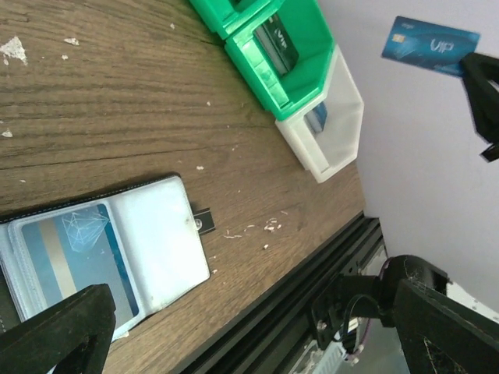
Operator: If the thin card near (75, 253) were perfectly sharp in this shot, would any blur on the blue card near (418, 43) come from it being behind the focus or in front of the focus?
a. in front of the focus
b. behind the focus
Robot: b. behind the focus
Operator: Under the rule 'ignore the thin card near (75, 253) unless it is the nearer of it and the blue card near (418, 43) to the lens', is the thin card near (75, 253) ignored?
a. no
b. yes
Robot: a. no
Operator: Imagine showing someone this image flipped left-to-right; which object would they see farther right, the thin card near (75, 253) or the blue card near (418, 43)?
a. the blue card
b. the thin card
Robot: b. the thin card
Operator: If this photo were flipped upside down, would the blue card near (418, 43) appear above the thin card near (75, 253)?
a. no
b. yes
Robot: a. no
Operator: Drawing a vertical line through the blue card near (418, 43), how many of the thin card near (75, 253) and the blue card near (418, 43) lie strictly to its left in the picture: one or none?
a. none
b. one
Robot: b. one
